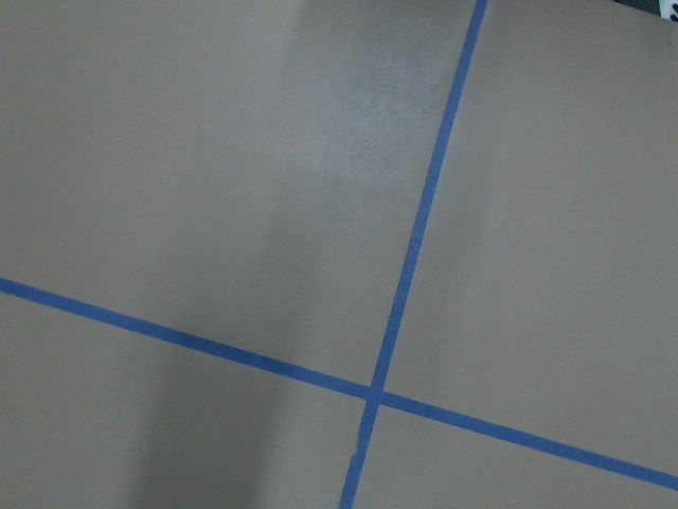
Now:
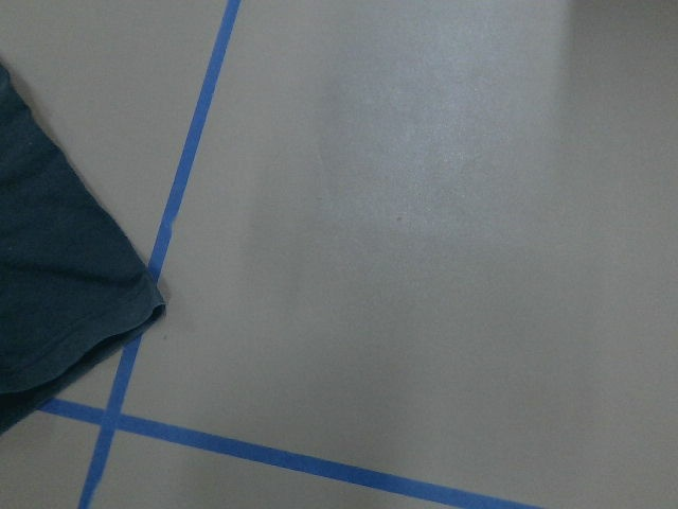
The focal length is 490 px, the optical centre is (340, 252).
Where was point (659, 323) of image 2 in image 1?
[333, 212]
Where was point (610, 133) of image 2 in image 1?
[328, 62]
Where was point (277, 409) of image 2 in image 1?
[8, 248]
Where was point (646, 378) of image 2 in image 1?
[314, 251]
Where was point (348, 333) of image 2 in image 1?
[80, 194]
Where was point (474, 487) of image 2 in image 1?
[160, 320]
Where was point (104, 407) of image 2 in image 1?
out of view
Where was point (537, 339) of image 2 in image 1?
[235, 214]
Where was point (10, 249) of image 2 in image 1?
out of view
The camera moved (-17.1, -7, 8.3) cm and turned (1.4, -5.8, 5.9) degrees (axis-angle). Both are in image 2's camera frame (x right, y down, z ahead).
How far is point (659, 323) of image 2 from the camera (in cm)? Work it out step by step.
In image 1: (333, 212)
Lens distortion: small
Corrected for the turn = (333, 212) rotated by (-1.4, 5.8, -5.9) degrees = (379, 222)
Shift in x = 379 - 659 = -280 px
Pixels from centre = 379 - 340 = 39 px
Depth = (focal length * move right - pixels from centre * move ahead) / shift = (490 * (-17.1) - 39 * 8.3) / (-280) = (-8379 - 323.7) / (-280) = -8702.7 / (-280) = 31.1 cm
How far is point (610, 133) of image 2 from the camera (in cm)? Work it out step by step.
In image 1: (328, 62)
Lens distortion: small
Corrected for the turn = (328, 62) rotated by (-1.4, 5.8, -5.9) degrees = (359, 75)
Shift in x = 359 - 610 = -251 px
Pixels from centre = 359 - 340 = 19 px
Depth = (focal length * move right - pixels from centre * move ahead) / shift = (490 * (-17.1) - 19 * 8.3) / (-251) = (-8379 - 157.7) / (-251) = -8536.7 / (-251) = 34.0 cm
